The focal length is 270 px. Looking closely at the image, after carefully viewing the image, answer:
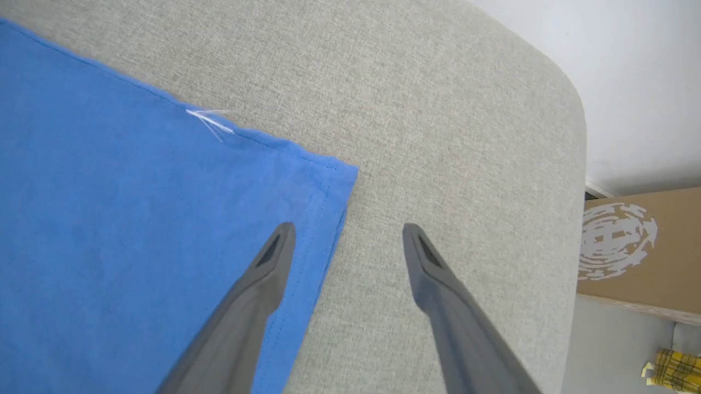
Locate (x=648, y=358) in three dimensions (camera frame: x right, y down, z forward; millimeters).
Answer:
(903, 433, 763)

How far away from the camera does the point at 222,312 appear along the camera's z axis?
0.223 ft

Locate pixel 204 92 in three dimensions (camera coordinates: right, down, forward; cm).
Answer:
(-8.2, -7.0, 15.0)

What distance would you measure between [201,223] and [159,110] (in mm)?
64

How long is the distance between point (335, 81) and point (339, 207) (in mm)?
85

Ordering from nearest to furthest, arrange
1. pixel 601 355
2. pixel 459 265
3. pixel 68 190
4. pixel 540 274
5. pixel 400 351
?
pixel 68 190 → pixel 400 351 → pixel 459 265 → pixel 540 274 → pixel 601 355

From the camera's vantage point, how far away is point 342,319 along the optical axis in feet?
0.533

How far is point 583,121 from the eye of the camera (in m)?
0.295

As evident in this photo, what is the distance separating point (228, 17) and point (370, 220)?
0.498 ft

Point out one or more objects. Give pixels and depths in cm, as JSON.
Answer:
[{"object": "cardboard box", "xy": [641, 245], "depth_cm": 54.9}]

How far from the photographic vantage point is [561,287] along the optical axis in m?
0.240

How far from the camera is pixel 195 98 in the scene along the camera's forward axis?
148 millimetres

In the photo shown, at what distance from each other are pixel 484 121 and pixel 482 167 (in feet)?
0.133

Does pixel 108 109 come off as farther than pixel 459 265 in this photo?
No

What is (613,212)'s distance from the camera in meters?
0.625

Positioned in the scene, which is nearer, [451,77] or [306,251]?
[306,251]

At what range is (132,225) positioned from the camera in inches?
5.12

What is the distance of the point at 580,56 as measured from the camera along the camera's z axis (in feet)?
1.270
